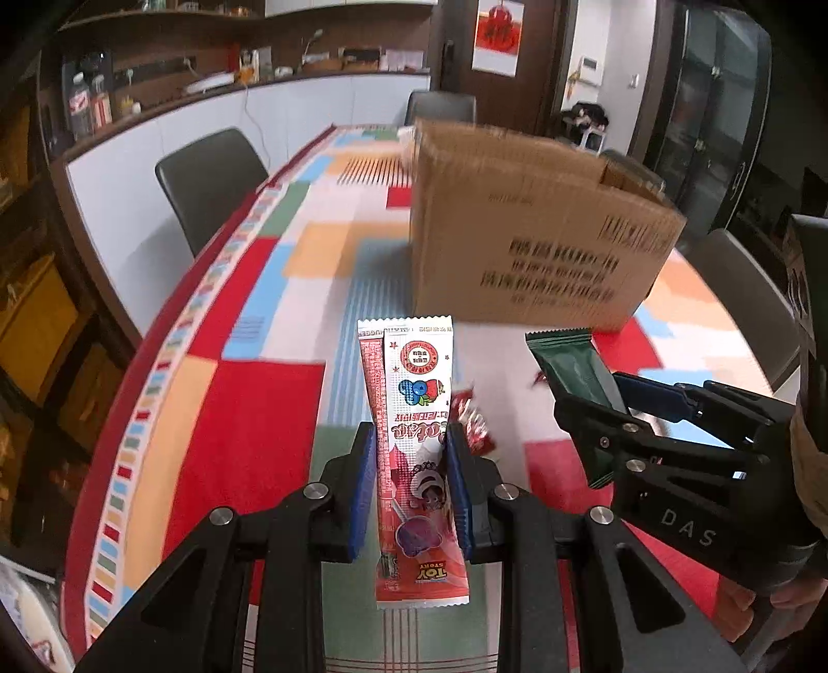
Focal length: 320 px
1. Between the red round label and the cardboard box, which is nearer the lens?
The red round label.
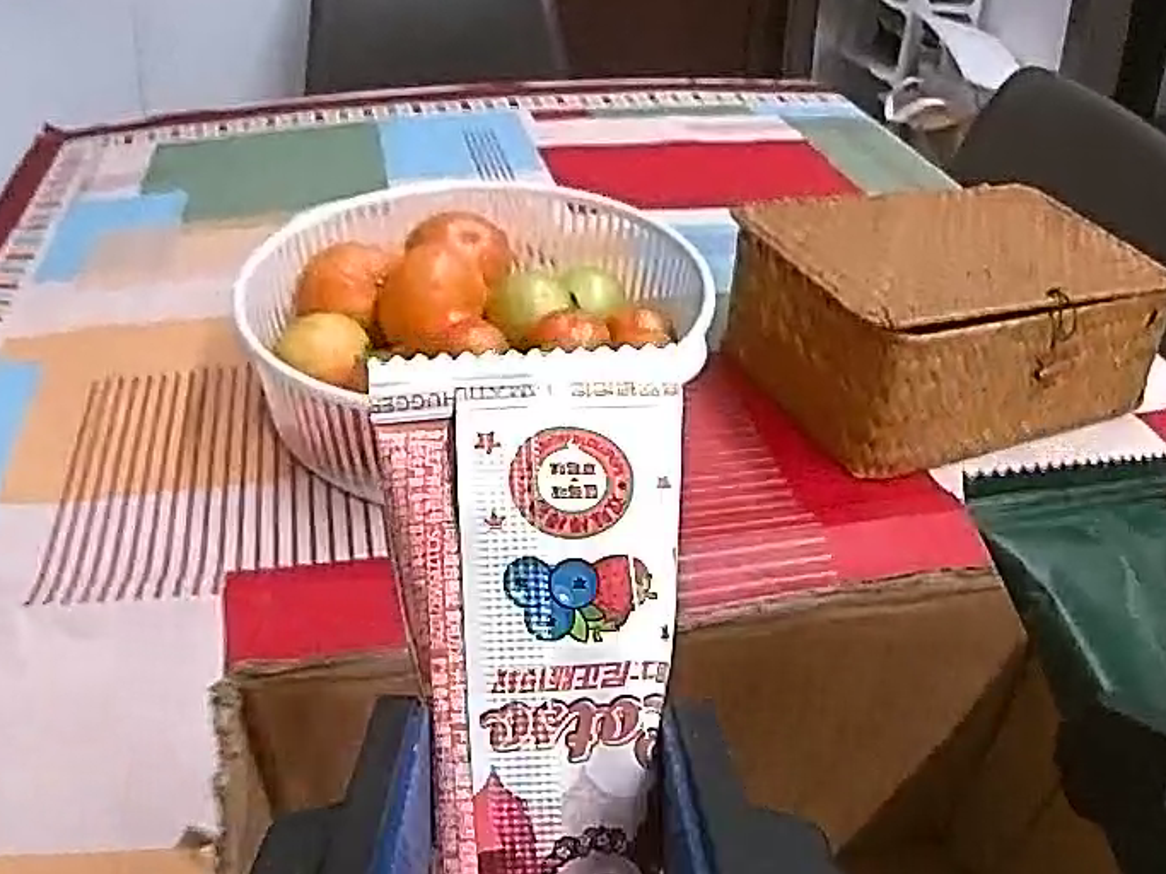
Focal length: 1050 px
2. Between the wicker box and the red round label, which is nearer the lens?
The red round label.
